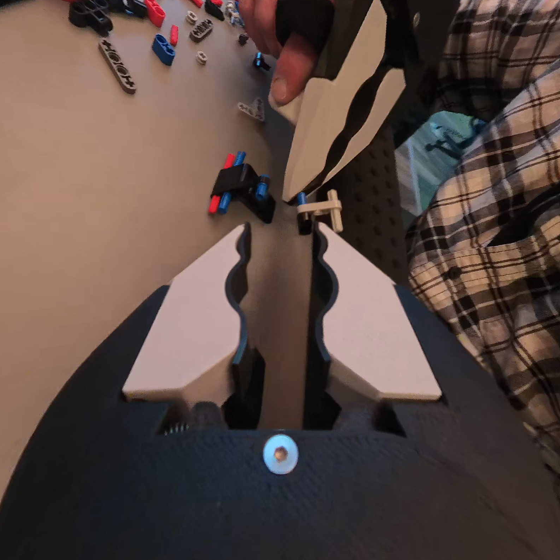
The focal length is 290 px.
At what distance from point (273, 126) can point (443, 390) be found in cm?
22.0

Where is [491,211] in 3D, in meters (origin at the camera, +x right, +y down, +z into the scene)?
(0.184, -0.061, 0.242)

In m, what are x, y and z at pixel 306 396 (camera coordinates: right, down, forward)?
(0.016, 0.067, 0.173)

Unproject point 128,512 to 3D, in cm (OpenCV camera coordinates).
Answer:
(-2.3, 3.4, 4.6)

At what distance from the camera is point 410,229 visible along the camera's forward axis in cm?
32.3

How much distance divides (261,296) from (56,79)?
0.15 meters

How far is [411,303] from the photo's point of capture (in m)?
0.09

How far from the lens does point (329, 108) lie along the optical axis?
0.446 feet

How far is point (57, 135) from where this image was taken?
0.13 meters

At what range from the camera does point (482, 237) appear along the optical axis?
0.25m

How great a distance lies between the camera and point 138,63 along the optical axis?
16.1cm

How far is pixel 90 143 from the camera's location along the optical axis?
0.14 m

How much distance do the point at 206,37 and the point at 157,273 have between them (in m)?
0.19

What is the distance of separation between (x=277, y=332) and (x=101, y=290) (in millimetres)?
93

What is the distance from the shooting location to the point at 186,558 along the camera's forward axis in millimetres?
42

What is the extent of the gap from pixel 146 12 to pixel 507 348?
0.35m

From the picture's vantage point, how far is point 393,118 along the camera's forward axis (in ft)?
0.58

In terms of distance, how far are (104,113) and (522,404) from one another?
335 mm
